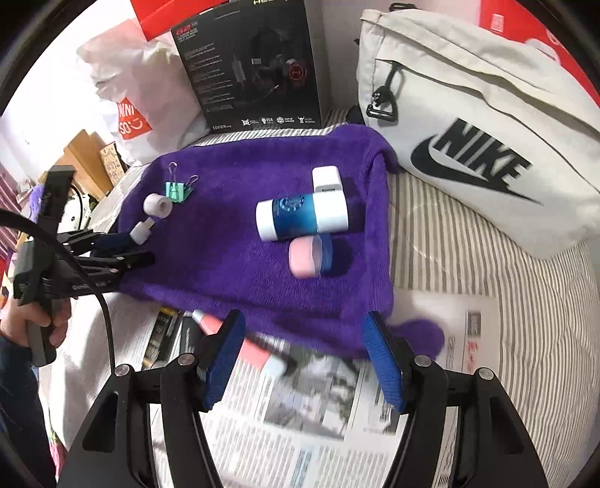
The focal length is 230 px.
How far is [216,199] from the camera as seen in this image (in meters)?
0.26

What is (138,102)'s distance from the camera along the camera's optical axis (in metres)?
0.22

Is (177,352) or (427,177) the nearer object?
(177,352)

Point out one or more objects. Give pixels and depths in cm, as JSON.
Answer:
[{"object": "white charger", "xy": [326, 179], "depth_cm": 20.9}, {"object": "white Nike bag", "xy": [480, 124], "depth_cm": 13.2}, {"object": "white tape roll", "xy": [157, 204], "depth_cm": 23.9}, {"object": "green binder clip", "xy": [177, 192], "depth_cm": 26.0}, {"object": "white USB plug light", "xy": [140, 231], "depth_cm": 23.1}, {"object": "purple towel", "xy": [231, 247], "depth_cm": 21.6}]

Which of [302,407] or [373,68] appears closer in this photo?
[302,407]

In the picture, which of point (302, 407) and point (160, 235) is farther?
point (160, 235)

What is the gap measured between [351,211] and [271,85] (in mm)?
228

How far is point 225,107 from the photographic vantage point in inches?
12.13

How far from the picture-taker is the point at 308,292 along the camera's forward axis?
181 mm

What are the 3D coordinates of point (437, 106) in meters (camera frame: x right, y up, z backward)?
(0.120, 0.135, -0.152)

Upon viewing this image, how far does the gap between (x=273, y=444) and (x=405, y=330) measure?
125 millimetres

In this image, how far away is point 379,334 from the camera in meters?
0.09

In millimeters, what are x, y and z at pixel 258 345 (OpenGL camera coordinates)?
(-36, -70, -168)

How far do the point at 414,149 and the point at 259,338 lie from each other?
9.01 inches

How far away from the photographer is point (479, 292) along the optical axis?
0.16m

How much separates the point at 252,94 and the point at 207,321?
1.040 ft

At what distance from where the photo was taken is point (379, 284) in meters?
0.14

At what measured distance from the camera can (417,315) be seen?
0.520 feet
